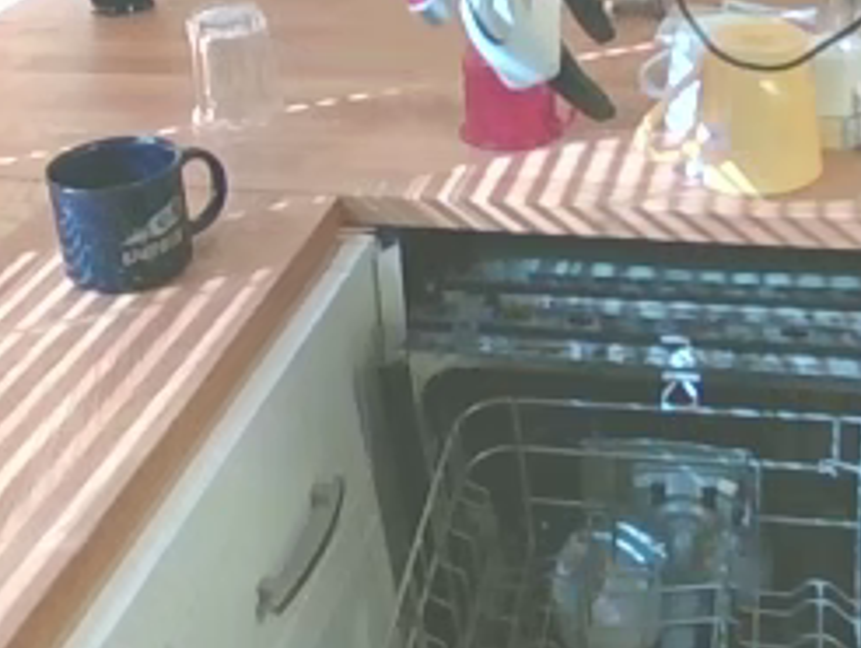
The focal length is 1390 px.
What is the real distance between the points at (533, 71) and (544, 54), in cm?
1.4
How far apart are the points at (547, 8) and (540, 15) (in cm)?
1.7
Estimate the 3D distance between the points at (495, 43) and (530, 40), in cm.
2.4
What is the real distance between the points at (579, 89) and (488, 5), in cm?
13.4
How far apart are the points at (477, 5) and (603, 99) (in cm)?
16.4
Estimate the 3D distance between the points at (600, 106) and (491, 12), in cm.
16.0
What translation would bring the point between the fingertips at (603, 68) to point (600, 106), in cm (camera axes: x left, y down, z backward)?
0.7, 3.1, 3.7
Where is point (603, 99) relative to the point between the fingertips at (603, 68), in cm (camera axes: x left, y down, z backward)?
0.6, 2.6, 4.4
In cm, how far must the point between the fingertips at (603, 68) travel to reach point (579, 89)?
6.4
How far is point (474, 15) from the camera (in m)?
0.916
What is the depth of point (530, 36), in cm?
94.0
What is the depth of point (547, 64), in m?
0.952
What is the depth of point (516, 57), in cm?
94.4
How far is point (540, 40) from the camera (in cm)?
95.4
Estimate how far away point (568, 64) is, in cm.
100.2
